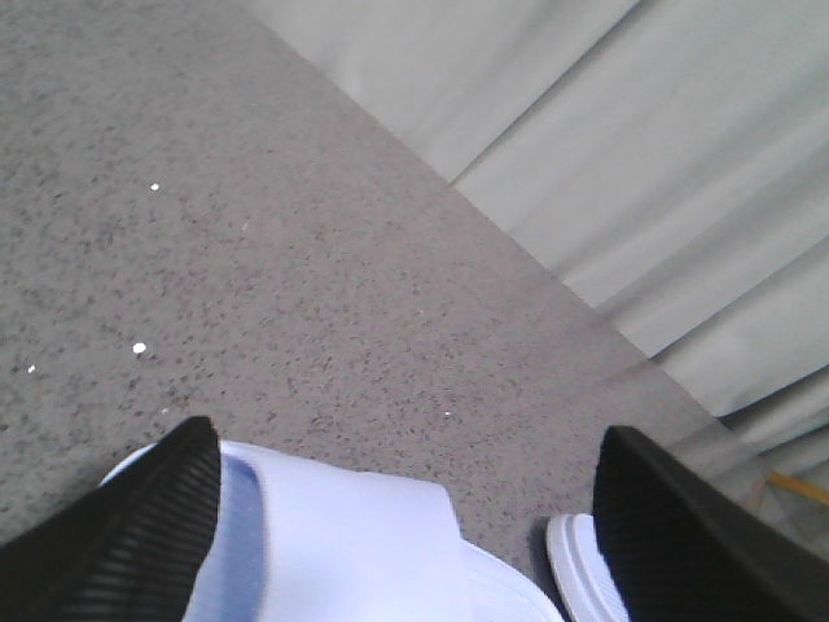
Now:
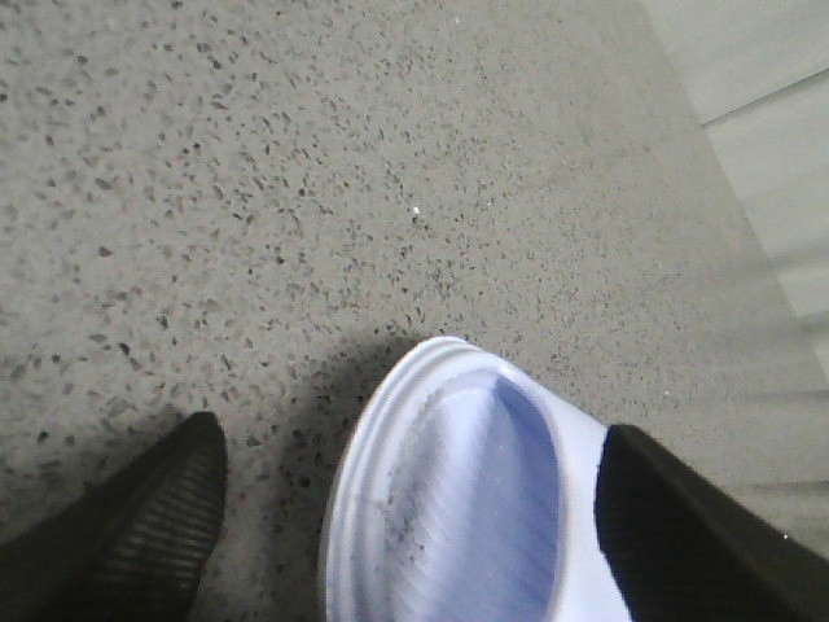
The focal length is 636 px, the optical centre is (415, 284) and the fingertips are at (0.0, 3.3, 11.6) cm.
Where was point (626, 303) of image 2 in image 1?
[388, 354]
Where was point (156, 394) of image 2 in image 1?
out of view
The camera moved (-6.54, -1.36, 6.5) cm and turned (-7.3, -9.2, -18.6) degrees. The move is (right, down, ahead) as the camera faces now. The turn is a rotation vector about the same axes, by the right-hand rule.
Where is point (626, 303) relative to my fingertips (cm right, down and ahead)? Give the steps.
In image 1: (388, 354)
Lens distortion: small
Without the rotation = (388, 354) rotated by (7.3, 9.2, 18.6) degrees = (481, 278)
Disparity in x = 481 − 626 = -145 px
Pixels from centre = 481 − 415 = 66 px
Depth = (focal length × move right − pixels from centre × move ahead) / disparity = (636 × (-6.54) − 66 × 6.5) / (-145) = (-4159.44 − 429) / (-145) = -4588.44 / (-145) = 31.6 cm
Right of the camera = (x − centre x) × depth / focal length = (626 − 415) × 31.6 / 636 = 10.5 cm
Down from the camera = (y − centre y) × depth / focal length = (303 − 284) × 31.6 / 636 = 0.9 cm
From the fingertips = (right, down, depth) − fingertips = (10.5, 0.9, 31.6) − (0.0, 3.3, 11.6) = (10.5, -2.4, 20.0) cm
If I closed now, would that point be between the fingertips? no
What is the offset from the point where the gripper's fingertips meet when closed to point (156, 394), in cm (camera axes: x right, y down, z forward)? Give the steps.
In image 1: out of view, so can't triangulate
Estimated depth ≈ 12.5 cm
Right of the camera = (x − centre x) × depth / focal length = (156 − 415) × 12.5 / 636 = -5.1 cm
Down from the camera = (y − centre y) × depth / focal length = (394 − 284) × 12.5 / 636 = 2.2 cm
From the fingertips = (right, down, depth) − fingertips = (-5.1, 2.2, 12.5) − (0.0, 3.3, 11.6) = (-5.1, -1.1, 0.9) cm
If I closed now, would that point be between the fingertips? no
